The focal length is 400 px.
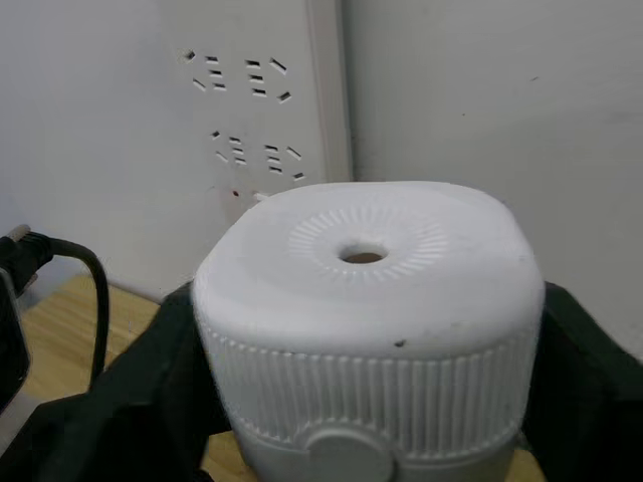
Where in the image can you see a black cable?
(101, 301)

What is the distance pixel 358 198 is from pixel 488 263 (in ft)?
0.110

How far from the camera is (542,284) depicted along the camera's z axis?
0.212 feet

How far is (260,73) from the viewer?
173 mm

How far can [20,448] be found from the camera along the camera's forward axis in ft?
0.203

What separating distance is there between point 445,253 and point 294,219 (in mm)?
31

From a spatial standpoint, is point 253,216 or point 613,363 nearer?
point 613,363

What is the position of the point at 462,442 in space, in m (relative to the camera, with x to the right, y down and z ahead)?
(0.023, 0.032, 0.062)

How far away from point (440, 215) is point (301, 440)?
0.157 feet

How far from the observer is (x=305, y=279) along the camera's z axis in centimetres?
6.4

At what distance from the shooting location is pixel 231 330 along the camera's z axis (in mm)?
59

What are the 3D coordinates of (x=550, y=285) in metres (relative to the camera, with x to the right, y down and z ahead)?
(0.046, 0.009, 0.079)

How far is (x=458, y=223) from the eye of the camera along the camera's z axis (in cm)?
7.4

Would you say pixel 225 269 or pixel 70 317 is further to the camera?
pixel 70 317

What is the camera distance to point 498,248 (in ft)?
0.222

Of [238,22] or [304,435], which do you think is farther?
[238,22]

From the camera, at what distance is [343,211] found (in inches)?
3.29

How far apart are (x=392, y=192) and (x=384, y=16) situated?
129 millimetres
